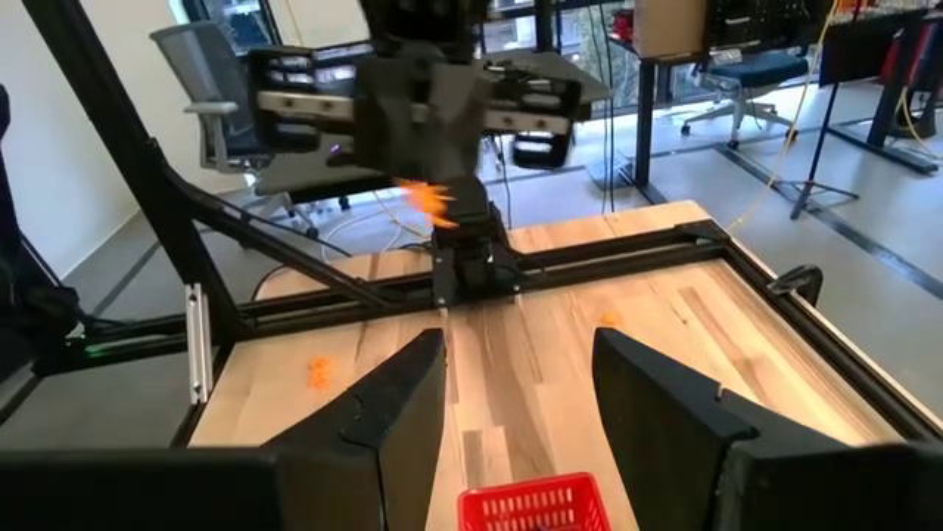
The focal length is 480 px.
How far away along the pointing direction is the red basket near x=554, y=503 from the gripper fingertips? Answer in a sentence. The approach depth from the fingertips to the red basket near x=554, y=503 is about 8.2 inches.
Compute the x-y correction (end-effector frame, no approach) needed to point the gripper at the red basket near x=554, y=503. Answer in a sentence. You point straight at the red basket near x=554, y=503 after moving 2.0 inches right and 10.7 inches down.
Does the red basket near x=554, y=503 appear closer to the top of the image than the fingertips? No.
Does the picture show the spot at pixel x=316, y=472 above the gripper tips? No.
